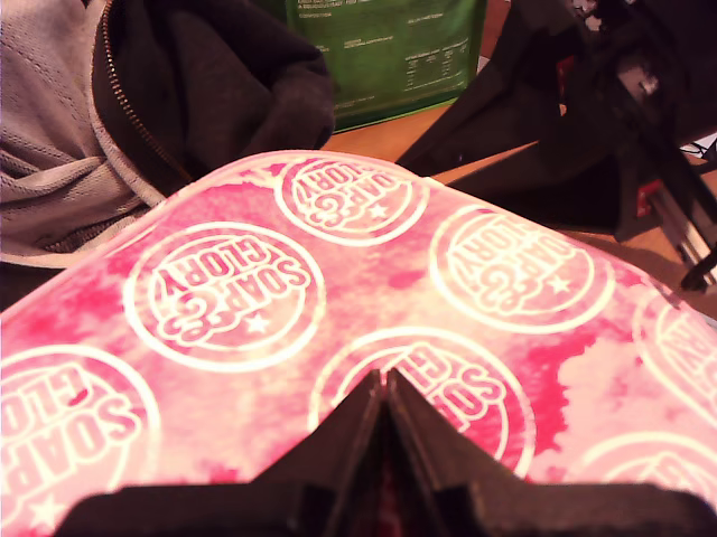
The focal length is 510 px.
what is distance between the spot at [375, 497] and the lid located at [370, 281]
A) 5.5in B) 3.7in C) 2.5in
C) 2.5in

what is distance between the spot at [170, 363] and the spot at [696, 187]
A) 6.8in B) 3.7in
A) 6.8in

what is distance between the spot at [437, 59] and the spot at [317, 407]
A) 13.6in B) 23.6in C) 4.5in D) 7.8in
A) 13.6in

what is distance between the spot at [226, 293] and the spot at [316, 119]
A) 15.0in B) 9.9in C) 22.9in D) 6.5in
D) 6.5in

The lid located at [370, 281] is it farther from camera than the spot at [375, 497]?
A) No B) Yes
B) Yes

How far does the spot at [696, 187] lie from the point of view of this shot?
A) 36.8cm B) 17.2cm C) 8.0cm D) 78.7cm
B) 17.2cm

